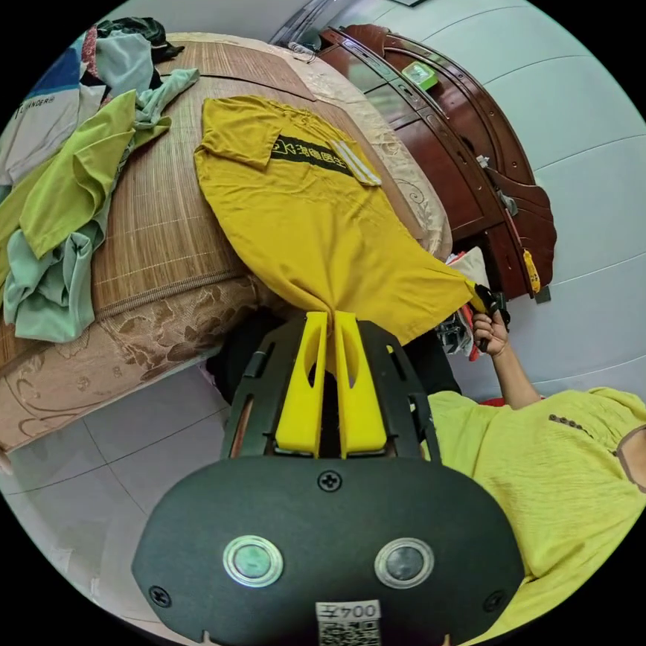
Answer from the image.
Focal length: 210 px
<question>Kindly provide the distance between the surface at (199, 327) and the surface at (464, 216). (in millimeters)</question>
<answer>970 mm</answer>
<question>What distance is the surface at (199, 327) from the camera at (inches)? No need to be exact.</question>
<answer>10 in</answer>
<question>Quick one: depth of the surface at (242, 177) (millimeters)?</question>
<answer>306 mm</answer>
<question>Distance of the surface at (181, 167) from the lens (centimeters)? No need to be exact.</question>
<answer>24 cm</answer>
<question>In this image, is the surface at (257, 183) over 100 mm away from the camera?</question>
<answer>yes</answer>
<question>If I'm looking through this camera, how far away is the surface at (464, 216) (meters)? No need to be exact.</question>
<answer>0.68 m</answer>
